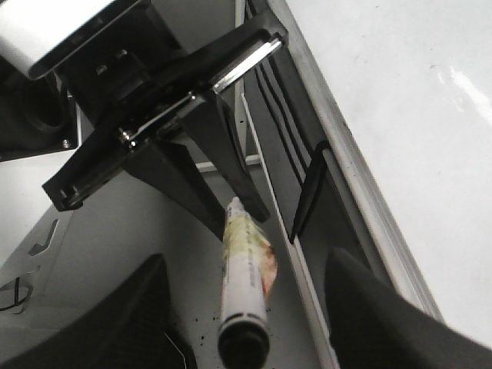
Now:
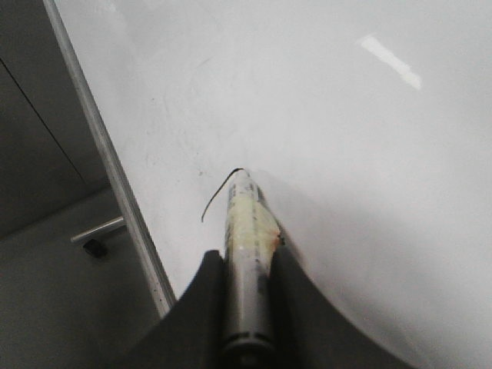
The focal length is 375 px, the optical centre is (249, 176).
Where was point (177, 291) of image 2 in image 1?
[371, 169]
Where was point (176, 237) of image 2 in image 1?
[381, 124]
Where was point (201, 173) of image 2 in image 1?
[431, 66]
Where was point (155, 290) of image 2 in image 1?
[345, 168]
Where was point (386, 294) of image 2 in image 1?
out of view
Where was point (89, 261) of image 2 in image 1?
[159, 198]
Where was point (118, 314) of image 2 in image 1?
[176, 251]
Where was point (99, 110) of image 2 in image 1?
[296, 20]
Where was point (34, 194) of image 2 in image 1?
hidden
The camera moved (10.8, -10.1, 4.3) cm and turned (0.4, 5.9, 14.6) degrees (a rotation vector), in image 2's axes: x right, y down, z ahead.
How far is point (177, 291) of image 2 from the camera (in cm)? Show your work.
Match in image 1: (371, 169)
Lens distortion: small
Corrected for the turn = (371, 169) rotated by (-0.4, -5.9, -14.6) degrees = (325, 147)
Shift in x = 325 - 177 = 148 px
Pixels from centre = 325 - 249 = 76 px
Depth = (focal length * move right - pixels from centre * move ahead) / shift = (375 * 10.8 - 76 * 4.3) / 148 = (4050 - 326.8) / 148 = 3723.2 / 148 = 25.2 cm
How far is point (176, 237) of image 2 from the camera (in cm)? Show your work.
Match in image 1: (381, 124)
Lens distortion: small
Corrected for the turn = (381, 124) rotated by (-0.4, -5.9, -14.6) degrees = (323, 102)
Shift in x = 323 - 176 = 147 px
Pixels from centre = 323 - 249 = 74 px
Depth = (focal length * move right - pixels from centre * move ahead) / shift = (375 * 10.8 - 74 * 4.3) / 147 = (4050 - 318.2) / 147 = 3731.8 / 147 = 25.4 cm
